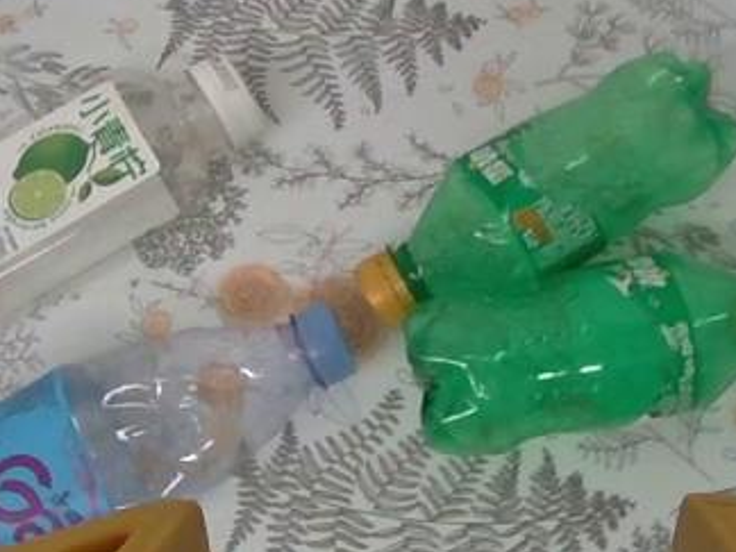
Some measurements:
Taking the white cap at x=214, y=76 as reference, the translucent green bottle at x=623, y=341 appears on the right side in the photo.
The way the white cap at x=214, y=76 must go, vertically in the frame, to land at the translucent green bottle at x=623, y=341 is down.
